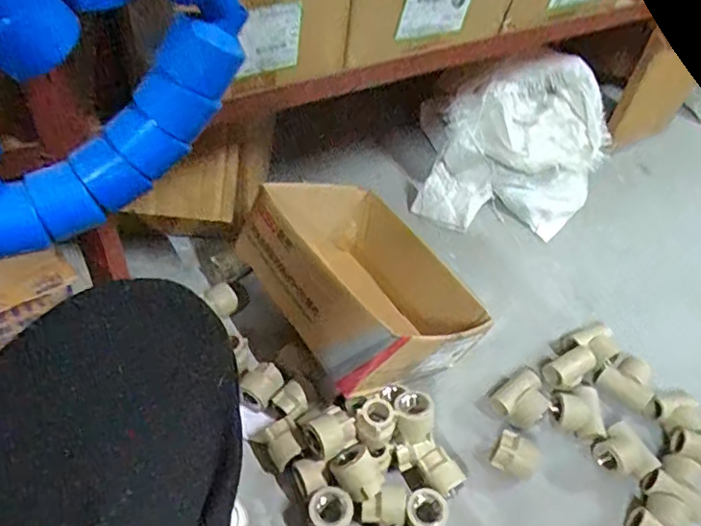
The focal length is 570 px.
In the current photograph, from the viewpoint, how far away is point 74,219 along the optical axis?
464mm

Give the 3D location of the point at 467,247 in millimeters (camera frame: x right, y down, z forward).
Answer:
(186, -25, 915)

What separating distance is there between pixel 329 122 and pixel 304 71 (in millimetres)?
199

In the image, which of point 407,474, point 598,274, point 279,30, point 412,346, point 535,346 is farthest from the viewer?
point 598,274

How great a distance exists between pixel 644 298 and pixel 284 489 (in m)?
0.61

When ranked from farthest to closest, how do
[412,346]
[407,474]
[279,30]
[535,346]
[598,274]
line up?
[598,274]
[535,346]
[407,474]
[412,346]
[279,30]

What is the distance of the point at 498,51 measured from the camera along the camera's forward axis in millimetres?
720

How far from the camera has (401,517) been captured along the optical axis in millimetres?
596

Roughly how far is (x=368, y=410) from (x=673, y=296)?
55.4 centimetres

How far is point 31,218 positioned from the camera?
0.45 meters

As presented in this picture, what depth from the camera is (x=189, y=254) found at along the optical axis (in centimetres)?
86.6

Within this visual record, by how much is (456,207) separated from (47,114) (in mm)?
626

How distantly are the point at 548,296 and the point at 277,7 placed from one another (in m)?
0.57

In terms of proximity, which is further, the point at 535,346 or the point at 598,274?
the point at 598,274

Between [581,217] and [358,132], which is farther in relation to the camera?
[581,217]

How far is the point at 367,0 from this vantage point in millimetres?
546

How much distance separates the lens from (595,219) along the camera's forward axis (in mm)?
962

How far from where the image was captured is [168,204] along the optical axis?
2.341 feet

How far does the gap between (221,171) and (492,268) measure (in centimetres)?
42.7

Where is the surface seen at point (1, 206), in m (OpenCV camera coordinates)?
(-0.264, -0.042, 0.435)

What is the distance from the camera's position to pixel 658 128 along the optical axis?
1.06m

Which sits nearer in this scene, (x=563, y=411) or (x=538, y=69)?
(x=563, y=411)

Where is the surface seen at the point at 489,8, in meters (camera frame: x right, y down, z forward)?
(0.153, -0.281, 0.635)
